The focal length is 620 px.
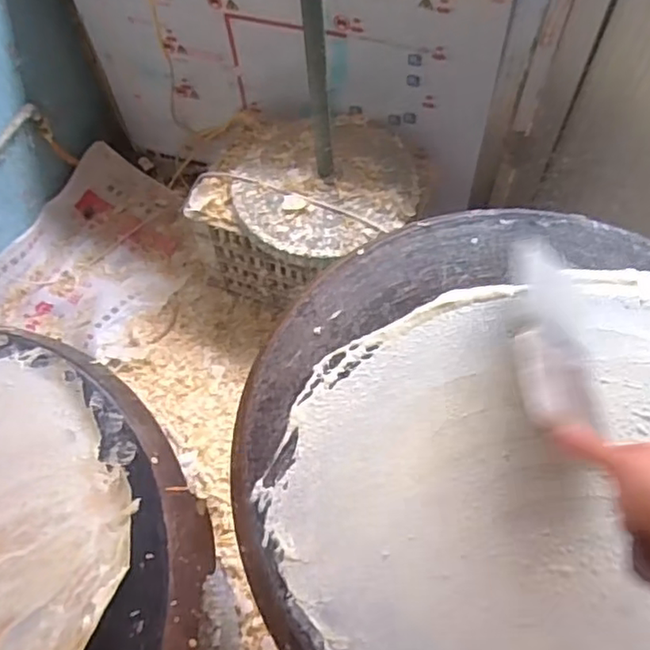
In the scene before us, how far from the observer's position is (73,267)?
5.653 ft

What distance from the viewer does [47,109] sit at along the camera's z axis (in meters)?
1.67

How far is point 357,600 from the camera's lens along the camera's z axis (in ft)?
1.88

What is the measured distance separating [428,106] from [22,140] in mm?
1025

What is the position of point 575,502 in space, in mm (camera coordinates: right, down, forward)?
(246, 174, 614)

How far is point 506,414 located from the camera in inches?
25.90

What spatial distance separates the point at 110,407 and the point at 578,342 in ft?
1.72

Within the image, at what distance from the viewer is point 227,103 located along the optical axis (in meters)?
1.68

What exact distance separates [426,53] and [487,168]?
340 mm

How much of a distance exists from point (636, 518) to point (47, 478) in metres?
0.54

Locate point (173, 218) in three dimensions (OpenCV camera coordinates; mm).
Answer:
(-441, -310, 1813)

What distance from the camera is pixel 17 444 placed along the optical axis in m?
0.66

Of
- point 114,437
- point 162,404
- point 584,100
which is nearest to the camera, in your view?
point 114,437

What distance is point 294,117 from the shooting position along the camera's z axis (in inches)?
64.63

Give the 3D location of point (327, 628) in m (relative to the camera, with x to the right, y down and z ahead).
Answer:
(0.003, 0.275, 0.566)

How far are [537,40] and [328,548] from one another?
1.09 m

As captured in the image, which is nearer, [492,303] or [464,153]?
[492,303]

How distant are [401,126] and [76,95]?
919 mm

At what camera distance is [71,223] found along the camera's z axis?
1.82 meters

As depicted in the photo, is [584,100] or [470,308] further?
[584,100]

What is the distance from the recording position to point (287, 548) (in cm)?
60.1

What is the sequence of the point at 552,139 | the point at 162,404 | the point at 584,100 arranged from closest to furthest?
1. the point at 584,100
2. the point at 552,139
3. the point at 162,404

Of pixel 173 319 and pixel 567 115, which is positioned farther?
pixel 173 319
